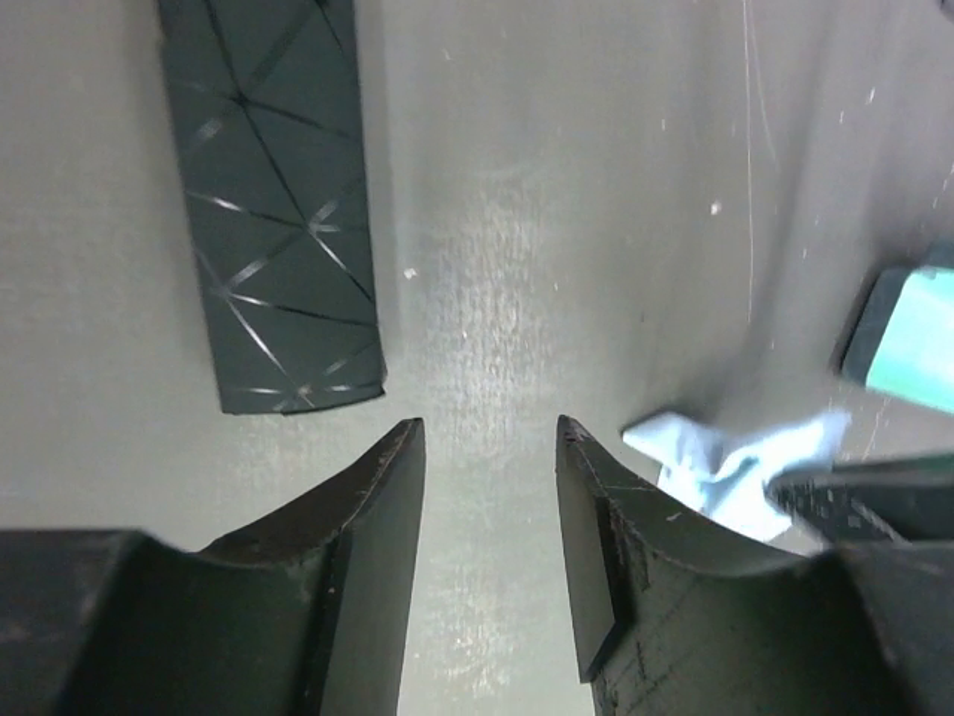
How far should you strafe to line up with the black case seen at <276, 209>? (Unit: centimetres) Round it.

6 cm to the left.

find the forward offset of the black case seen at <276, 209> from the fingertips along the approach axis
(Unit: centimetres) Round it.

6 cm.

